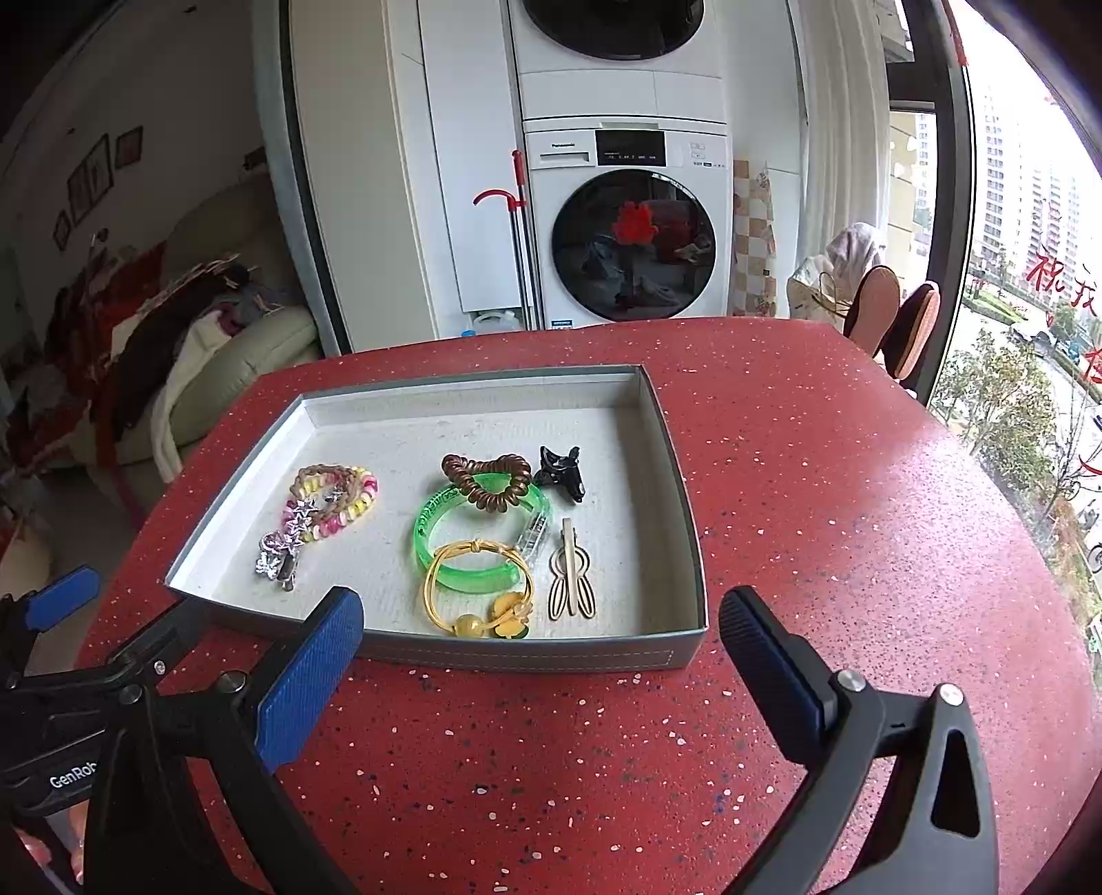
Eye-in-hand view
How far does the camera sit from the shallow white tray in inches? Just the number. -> 9.0
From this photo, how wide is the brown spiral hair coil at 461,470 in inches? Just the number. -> 1.7
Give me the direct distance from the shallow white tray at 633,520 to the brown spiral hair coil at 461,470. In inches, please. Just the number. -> 3.9
